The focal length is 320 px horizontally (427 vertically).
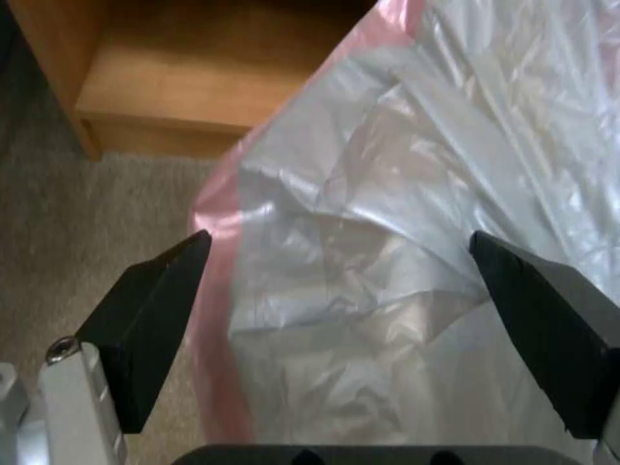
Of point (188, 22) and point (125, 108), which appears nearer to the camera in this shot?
point (125, 108)

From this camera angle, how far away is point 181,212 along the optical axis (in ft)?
1.319

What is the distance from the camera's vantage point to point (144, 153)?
1.377ft

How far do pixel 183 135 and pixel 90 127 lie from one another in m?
0.112

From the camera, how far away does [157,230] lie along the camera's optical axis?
0.389 meters

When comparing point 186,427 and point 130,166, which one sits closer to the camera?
point 186,427

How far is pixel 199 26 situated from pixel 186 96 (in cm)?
10.2

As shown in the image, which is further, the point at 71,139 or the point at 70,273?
the point at 71,139

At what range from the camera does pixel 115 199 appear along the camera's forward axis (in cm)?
39.5

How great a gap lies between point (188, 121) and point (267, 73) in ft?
0.386

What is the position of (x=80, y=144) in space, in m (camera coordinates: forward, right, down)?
(0.415, -0.308, -0.087)

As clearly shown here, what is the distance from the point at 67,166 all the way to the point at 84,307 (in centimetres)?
15.1

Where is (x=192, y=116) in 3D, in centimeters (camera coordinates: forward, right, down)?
(38.2, -14.4, -10.5)

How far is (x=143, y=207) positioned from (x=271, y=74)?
21.2cm

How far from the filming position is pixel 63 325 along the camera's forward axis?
33.6cm

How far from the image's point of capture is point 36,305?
0.339 metres

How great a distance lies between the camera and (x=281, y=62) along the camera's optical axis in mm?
437

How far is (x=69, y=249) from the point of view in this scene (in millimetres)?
365

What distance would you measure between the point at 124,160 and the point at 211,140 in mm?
121

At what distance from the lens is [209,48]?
0.425m

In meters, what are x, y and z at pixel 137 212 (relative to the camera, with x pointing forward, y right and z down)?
(0.394, -0.219, -0.019)
